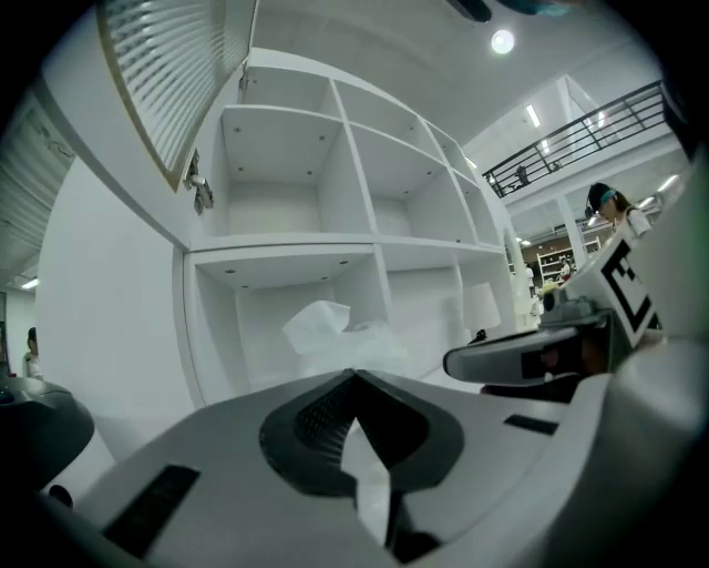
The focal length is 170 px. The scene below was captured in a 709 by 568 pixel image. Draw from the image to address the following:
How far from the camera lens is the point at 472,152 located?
372.5 cm

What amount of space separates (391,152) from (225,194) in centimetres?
47.0

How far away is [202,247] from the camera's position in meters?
0.161

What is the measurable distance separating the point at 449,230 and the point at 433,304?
1.027 ft

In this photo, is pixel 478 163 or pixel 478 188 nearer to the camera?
pixel 478 188

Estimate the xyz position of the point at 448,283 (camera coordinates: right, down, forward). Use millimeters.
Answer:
(455, -11, 742)

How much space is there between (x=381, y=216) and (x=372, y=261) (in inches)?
16.26

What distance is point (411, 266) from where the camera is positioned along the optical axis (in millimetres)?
575

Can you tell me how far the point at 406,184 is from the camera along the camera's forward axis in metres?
0.575

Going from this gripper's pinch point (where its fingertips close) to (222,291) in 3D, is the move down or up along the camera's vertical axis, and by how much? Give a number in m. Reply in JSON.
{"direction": "up", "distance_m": 0.043}

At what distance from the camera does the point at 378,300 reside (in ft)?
0.905

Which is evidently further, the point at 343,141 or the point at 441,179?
the point at 441,179

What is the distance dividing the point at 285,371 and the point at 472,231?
68.7 cm

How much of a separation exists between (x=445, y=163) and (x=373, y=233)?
0.510 meters

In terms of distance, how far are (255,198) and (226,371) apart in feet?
1.497

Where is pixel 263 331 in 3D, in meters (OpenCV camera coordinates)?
(-0.227, 0.114, 0.383)

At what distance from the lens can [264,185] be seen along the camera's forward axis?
435 mm

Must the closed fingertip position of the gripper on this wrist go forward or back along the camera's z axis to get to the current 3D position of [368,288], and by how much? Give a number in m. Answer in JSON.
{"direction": "forward", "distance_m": 0.191}

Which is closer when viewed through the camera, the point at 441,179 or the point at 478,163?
the point at 441,179

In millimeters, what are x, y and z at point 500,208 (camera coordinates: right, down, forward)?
(1740, -923, 1500)

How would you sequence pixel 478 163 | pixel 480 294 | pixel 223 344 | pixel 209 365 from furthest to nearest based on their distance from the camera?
pixel 478 163
pixel 480 294
pixel 223 344
pixel 209 365

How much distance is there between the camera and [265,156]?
1.149 feet

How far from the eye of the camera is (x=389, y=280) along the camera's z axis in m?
0.589

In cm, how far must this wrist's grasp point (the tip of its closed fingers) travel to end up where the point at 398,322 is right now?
49.9

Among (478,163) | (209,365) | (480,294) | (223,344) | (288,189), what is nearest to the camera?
(209,365)

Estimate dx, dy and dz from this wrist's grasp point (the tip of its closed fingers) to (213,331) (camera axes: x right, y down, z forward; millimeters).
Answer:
(-208, 11, 83)

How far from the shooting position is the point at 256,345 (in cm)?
36.8
